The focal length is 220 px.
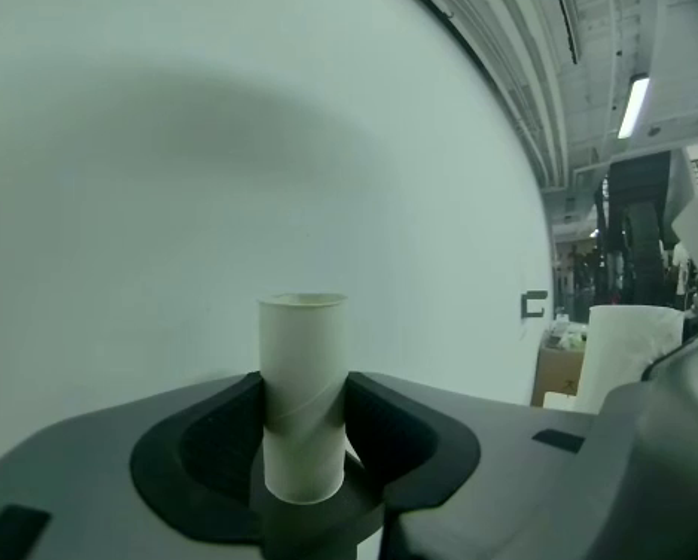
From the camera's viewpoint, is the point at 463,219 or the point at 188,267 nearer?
the point at 188,267

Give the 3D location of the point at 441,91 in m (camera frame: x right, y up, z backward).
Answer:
(0.239, 0.437, -0.433)

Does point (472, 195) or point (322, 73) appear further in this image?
point (472, 195)

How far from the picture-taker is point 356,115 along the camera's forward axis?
22.8 centimetres

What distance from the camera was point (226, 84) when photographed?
0.125 metres

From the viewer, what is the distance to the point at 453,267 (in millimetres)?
360

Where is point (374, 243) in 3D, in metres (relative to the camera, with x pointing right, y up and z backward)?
(0.027, 0.038, -0.236)

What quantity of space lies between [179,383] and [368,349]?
17.2 centimetres

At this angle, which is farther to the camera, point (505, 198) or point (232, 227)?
point (505, 198)

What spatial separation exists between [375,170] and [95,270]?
0.268 meters

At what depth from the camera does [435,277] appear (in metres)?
0.321

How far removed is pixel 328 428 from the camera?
93 millimetres

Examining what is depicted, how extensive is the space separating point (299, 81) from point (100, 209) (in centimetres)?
21.1

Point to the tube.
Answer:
[301,390]

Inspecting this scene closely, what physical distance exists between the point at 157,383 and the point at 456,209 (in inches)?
17.96

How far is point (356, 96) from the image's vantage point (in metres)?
0.232

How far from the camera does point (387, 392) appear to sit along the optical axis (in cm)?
7.9

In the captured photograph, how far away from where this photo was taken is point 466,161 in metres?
0.448
